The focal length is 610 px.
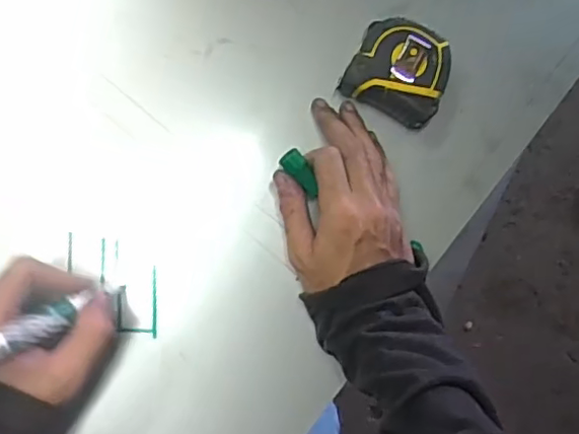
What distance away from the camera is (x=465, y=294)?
50.75 inches

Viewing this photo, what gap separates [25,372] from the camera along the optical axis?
35.0 cm

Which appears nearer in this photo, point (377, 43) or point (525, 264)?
point (377, 43)

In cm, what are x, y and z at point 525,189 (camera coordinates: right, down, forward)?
(50.9, -6.0, 132.5)

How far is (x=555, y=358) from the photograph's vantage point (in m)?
1.31

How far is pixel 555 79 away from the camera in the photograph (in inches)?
19.42

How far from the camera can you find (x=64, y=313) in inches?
14.79

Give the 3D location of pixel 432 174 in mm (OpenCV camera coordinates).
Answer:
(112, -33, 481)

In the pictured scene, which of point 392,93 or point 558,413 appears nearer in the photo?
point 392,93

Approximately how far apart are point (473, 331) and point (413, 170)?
0.87 metres

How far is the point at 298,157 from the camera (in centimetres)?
43.5

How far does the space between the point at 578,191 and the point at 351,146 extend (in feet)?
3.54

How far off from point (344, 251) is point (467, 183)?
0.443ft

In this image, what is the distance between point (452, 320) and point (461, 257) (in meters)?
0.14

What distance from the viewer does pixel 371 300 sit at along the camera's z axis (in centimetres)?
41.1

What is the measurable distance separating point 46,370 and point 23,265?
64 mm

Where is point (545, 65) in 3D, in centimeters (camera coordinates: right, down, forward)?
(20.4, -12.1, 49.2)

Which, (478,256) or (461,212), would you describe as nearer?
(461,212)

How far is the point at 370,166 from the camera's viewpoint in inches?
17.18

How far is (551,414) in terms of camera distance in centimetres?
132.9

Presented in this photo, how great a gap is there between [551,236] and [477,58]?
0.96 meters
